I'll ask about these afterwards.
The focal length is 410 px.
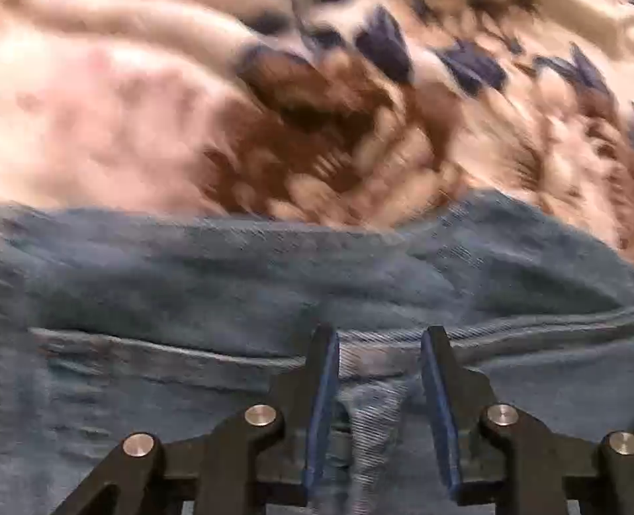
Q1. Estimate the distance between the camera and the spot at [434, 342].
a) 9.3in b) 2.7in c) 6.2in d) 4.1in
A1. d

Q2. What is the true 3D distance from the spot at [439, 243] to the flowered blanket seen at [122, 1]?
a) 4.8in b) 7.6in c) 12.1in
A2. b

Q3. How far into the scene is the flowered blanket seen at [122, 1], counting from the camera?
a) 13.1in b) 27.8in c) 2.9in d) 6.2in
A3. d

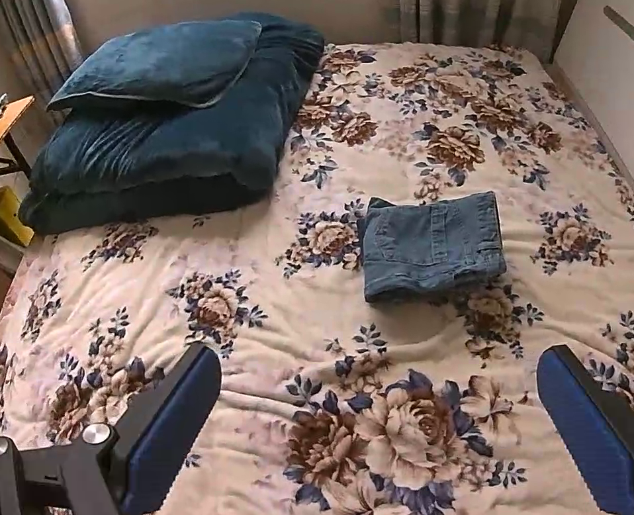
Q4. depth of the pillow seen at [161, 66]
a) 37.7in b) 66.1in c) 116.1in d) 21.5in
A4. a

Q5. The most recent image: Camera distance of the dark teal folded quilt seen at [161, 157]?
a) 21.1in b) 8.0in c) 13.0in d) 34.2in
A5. d

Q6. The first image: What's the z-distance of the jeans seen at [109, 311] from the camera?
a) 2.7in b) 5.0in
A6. b

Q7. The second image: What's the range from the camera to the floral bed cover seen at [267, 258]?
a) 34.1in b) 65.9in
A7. a

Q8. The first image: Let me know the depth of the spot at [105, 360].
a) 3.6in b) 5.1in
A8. b

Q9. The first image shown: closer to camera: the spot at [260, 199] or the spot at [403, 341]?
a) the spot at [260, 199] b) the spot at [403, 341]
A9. b

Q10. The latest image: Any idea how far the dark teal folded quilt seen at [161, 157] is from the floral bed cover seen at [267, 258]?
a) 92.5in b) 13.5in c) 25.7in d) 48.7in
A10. b

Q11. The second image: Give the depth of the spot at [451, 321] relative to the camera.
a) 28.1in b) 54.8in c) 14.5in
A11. a

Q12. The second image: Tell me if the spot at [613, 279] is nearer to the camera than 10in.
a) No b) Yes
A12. a

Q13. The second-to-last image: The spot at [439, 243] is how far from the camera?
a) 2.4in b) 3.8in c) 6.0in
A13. c

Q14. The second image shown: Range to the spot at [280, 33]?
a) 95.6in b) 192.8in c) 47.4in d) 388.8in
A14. c

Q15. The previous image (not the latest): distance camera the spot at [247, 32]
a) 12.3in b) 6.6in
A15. b

